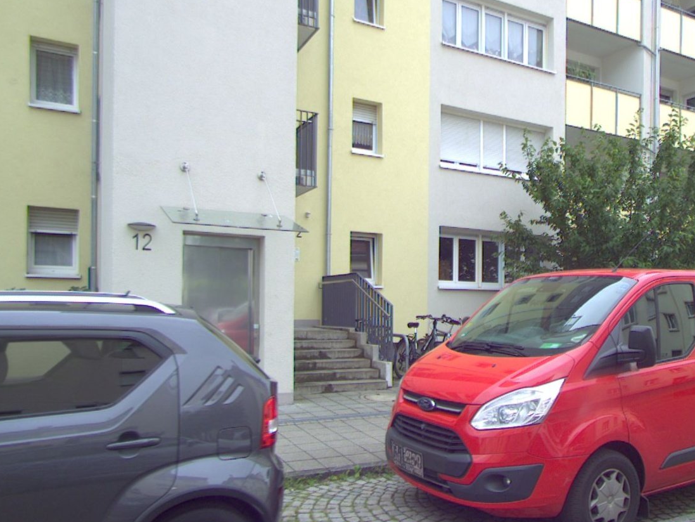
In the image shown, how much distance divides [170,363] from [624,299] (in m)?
3.23

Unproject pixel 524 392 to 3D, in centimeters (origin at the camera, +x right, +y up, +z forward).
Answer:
(120, -85, 407)

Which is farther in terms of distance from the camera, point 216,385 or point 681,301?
point 681,301

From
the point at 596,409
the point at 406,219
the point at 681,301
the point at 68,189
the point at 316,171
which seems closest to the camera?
the point at 596,409

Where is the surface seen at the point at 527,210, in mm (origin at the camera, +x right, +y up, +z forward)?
(4632, 1240, 15700)

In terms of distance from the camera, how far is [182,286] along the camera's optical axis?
8.57 meters

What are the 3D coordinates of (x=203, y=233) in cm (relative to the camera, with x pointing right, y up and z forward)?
(-188, 34, 863)

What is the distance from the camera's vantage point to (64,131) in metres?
11.6

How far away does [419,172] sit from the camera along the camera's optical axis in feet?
47.3

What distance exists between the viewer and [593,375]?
4.14 meters

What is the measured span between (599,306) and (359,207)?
31.9 feet

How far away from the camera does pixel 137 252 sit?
8.06m

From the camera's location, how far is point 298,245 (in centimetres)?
1318

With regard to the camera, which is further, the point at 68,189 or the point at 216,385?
the point at 68,189

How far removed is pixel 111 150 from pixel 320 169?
5922 millimetres

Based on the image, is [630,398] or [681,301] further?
[681,301]

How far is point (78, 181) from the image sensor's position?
38.1ft

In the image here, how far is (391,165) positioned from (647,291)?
10.0 meters

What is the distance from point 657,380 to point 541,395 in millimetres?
1097

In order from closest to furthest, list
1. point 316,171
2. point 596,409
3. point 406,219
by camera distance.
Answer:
point 596,409 < point 316,171 < point 406,219

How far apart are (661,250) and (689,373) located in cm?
732

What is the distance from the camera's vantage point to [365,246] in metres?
14.2

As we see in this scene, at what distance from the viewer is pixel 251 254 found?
354 inches
